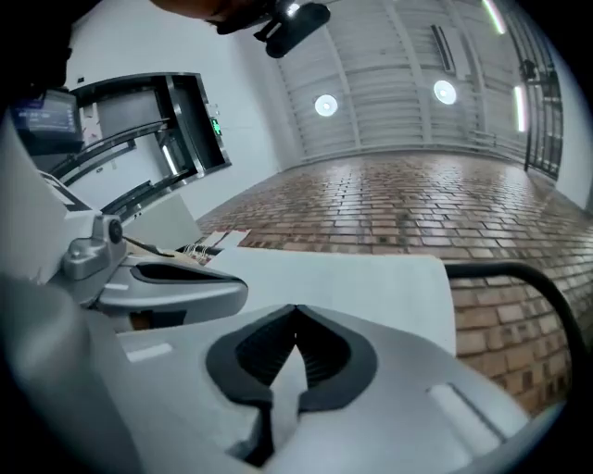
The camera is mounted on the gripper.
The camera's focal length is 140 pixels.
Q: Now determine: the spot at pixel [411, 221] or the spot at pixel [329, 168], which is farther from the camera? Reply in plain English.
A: Probably the spot at pixel [329, 168].
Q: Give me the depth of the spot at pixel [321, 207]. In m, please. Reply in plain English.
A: About 0.850 metres from the camera.
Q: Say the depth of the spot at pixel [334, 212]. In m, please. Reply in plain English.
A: It's about 0.758 metres away.
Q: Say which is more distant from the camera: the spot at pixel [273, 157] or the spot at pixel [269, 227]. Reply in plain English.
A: The spot at pixel [273, 157] is the farther one.
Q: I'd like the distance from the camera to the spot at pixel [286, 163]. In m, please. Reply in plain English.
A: It's 3.321 metres away.
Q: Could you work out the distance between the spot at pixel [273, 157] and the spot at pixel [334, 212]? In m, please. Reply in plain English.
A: Around 2.970 metres, point to point.
